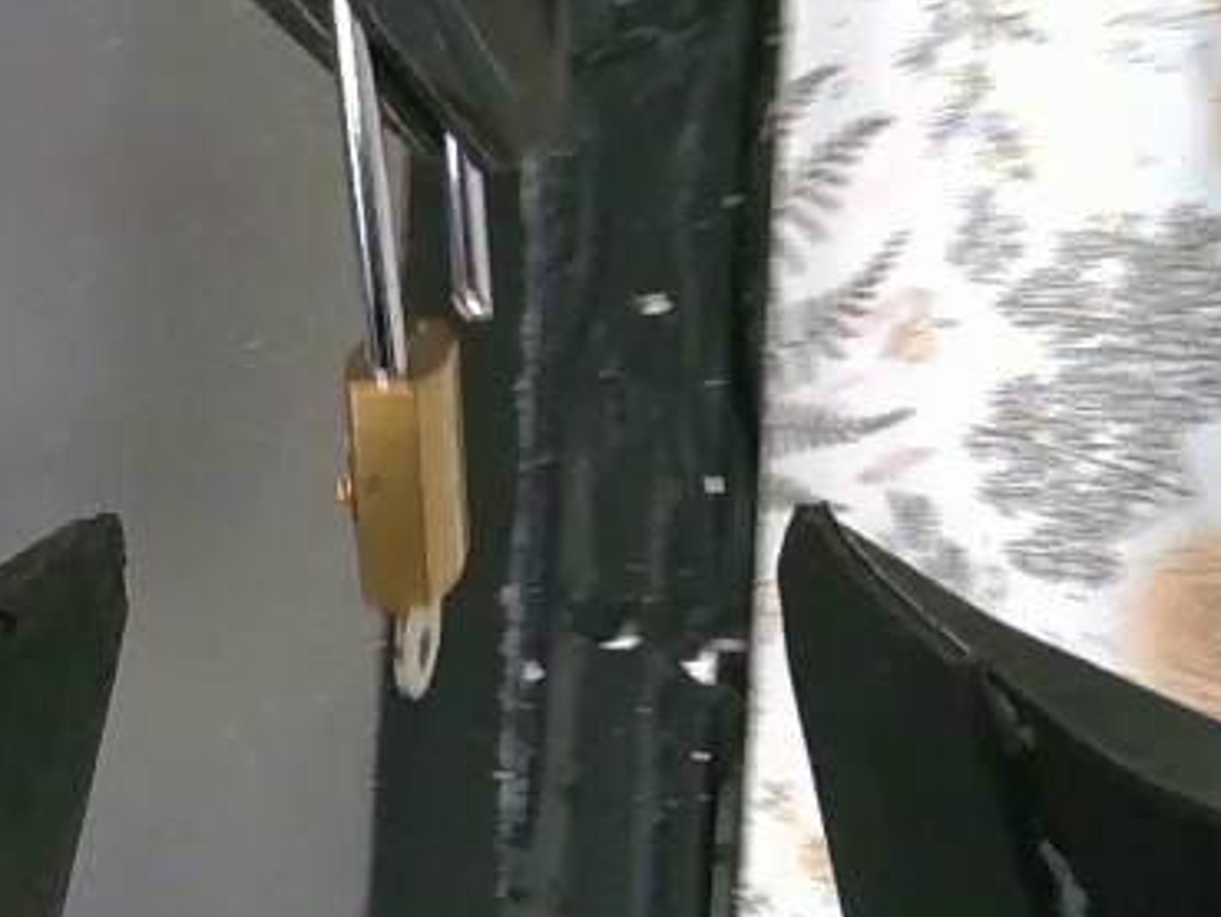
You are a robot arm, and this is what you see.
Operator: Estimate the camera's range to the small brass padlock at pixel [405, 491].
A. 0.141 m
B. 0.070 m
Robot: A
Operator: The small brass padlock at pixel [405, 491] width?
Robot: 0.012 m
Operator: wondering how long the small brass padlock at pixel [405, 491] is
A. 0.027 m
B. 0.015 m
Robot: A
